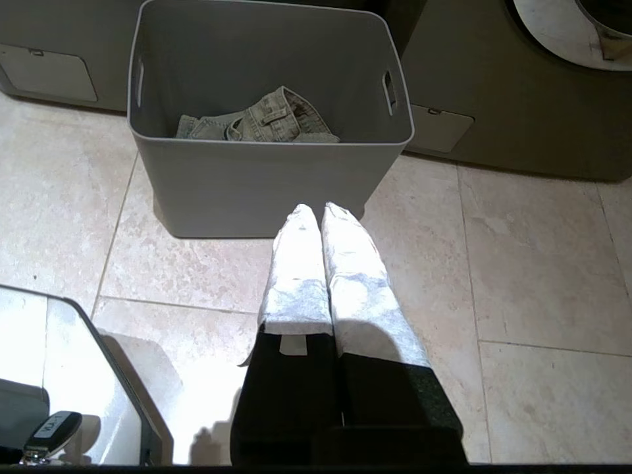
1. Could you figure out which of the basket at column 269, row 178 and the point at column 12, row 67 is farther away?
the point at column 12, row 67
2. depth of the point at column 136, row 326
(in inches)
26.3 in
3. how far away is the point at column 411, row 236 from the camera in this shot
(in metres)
0.847 m
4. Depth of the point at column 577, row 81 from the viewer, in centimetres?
72.9 cm
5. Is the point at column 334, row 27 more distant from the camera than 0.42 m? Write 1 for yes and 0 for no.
1
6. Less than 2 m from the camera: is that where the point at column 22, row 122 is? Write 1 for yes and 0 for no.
1
